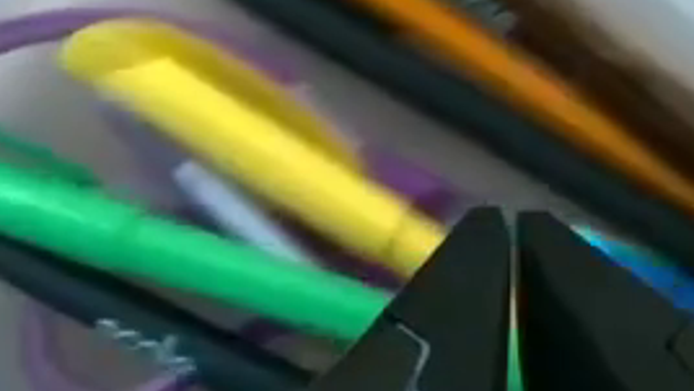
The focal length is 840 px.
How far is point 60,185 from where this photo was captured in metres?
0.146

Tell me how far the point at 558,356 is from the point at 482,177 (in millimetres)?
84

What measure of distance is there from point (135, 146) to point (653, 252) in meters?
0.101

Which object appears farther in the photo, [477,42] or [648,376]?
[477,42]

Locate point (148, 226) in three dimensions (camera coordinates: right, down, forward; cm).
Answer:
(-3.2, 0.5, 14.2)

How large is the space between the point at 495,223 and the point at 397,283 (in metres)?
0.048

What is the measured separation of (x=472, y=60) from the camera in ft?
0.508

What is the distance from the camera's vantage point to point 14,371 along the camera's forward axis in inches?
6.61

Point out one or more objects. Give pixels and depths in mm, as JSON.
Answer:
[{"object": "green pen", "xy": [89, 208], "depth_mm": 142}, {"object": "yellow pen", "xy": [244, 117], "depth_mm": 142}, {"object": "orange pencil", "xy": [581, 117], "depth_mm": 152}]

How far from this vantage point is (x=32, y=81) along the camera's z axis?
0.170 m

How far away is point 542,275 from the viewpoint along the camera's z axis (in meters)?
0.085

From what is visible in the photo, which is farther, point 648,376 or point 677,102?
point 677,102

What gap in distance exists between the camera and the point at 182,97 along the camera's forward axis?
14.1cm

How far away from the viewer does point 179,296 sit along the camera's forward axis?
0.152 metres

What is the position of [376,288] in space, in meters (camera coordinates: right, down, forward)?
(0.005, 0.015, 0.145)

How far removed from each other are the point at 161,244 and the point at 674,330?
9.1 centimetres

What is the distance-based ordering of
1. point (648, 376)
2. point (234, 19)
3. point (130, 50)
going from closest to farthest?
point (648, 376), point (130, 50), point (234, 19)

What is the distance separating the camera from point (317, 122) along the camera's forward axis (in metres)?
0.155
